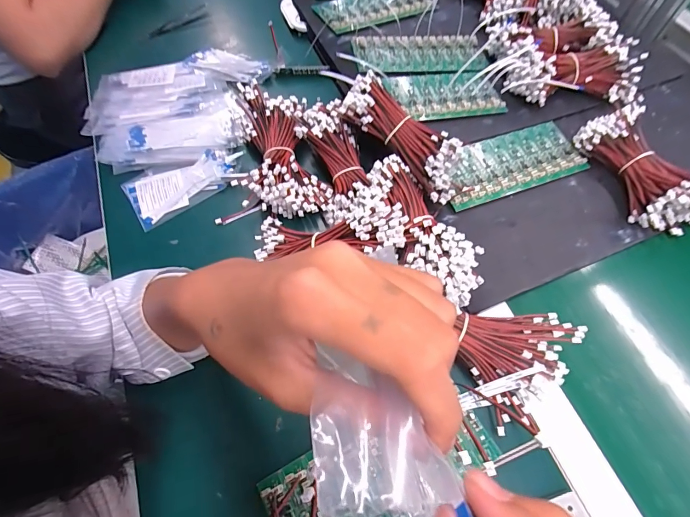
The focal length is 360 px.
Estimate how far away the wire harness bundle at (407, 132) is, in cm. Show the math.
Endpoints: (348, 92), (456, 193)
Physical size ≈ 16.5 cm
Apparent size = √((456 − 348)² + (193 − 92)²) = 148 px
Distance from the camera = focal length × physical size / apparent size = 360 × 16.5 / 148 = 40.1 cm
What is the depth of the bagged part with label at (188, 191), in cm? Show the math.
Endpoints: (133, 210), (244, 152)
Physical size ≈ 15.8 cm
Apparent size = √((244 − 133)² + (210 − 152)²) = 125 px
Distance from the camera = focal length × physical size / apparent size = 360 × 15.8 / 125 = 45.5 cm
